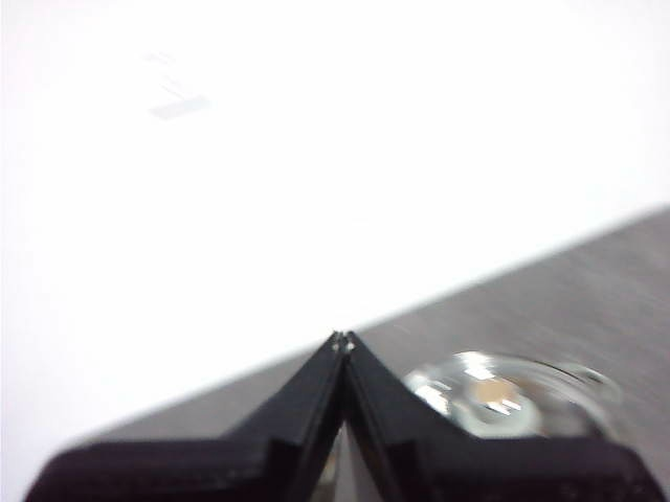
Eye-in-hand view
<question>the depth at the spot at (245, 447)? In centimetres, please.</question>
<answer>5.7</answer>
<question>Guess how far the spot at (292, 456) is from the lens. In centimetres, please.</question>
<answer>6.8</answer>
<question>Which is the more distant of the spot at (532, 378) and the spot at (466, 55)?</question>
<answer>spot at (466, 55)</answer>
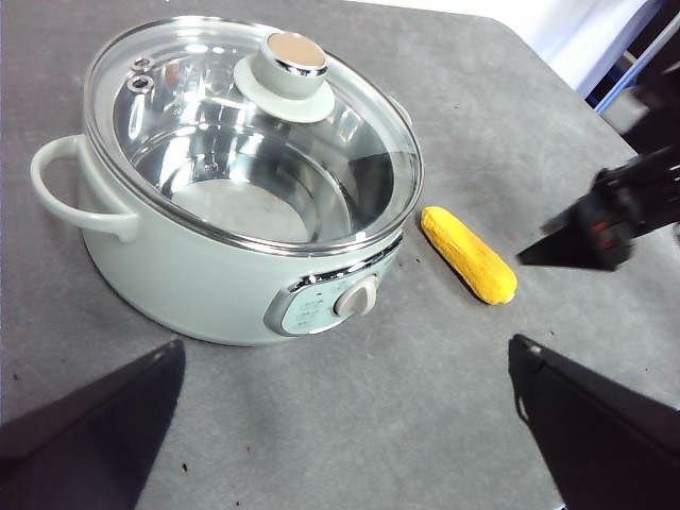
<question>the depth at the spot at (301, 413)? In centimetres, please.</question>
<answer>36.9</answer>
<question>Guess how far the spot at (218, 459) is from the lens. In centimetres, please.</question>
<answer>32.9</answer>
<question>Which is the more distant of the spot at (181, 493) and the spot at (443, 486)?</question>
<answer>spot at (443, 486)</answer>
